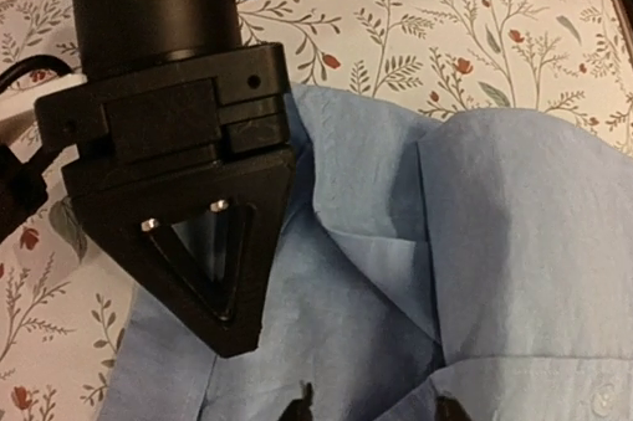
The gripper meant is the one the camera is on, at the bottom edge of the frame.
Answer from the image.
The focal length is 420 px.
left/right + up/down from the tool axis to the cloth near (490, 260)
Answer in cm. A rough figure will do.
right 4 centimeters, up 1 centimeter
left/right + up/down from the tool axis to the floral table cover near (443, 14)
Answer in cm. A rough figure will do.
right 4 centimeters, up 9 centimeters
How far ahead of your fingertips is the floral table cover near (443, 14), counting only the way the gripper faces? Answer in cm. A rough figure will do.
22 centimeters
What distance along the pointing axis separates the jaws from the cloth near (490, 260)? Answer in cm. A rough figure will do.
6 centimeters
